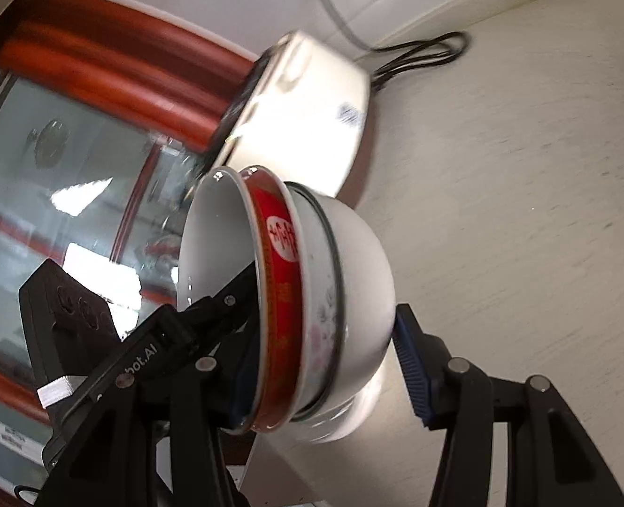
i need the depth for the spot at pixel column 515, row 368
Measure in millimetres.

136 millimetres

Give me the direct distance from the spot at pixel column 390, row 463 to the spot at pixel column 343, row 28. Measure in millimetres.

524 millimetres

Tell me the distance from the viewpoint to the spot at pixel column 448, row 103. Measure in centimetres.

25.2 centimetres

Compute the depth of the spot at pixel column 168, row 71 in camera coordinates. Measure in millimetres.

443 millimetres

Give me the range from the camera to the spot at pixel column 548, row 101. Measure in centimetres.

15.0 centimetres

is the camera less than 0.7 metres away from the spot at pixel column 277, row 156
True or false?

True

